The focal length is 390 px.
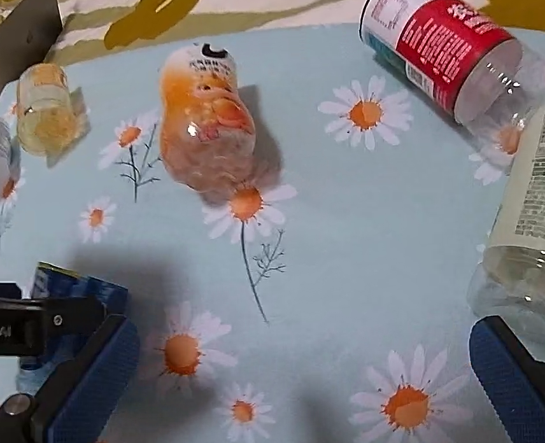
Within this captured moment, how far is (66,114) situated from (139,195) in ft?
0.401

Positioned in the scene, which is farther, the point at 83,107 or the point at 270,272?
the point at 83,107

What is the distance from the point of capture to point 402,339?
0.193 meters

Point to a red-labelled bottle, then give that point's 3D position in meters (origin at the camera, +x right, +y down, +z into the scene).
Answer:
(448, 46), at (0.095, -0.096, 0.183)

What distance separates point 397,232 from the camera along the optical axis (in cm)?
21.4

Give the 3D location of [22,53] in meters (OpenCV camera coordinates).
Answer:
(-0.617, -0.396, 0.745)

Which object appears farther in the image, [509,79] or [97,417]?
[509,79]

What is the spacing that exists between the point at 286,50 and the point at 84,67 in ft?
0.803

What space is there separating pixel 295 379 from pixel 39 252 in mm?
246

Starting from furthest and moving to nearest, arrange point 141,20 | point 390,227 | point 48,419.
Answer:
1. point 141,20
2. point 390,227
3. point 48,419

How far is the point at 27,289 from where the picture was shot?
0.293 metres

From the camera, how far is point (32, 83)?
1.011ft

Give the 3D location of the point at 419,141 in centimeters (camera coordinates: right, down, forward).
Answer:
(9.1, -5.0, 22.9)

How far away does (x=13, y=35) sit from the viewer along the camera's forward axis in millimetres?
680

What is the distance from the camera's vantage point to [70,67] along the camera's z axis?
0.392 meters

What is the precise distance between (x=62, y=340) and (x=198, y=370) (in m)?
0.083

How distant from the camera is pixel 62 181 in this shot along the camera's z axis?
322 millimetres

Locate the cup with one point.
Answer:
(79, 291)

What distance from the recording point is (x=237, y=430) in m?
0.201
